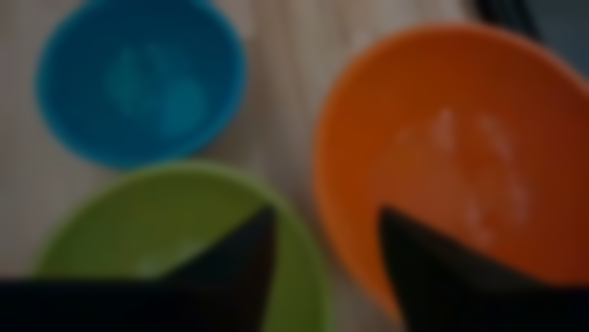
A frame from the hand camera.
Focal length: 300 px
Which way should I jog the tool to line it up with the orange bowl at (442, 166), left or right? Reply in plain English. That's right.
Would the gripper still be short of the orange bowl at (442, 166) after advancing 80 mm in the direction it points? yep
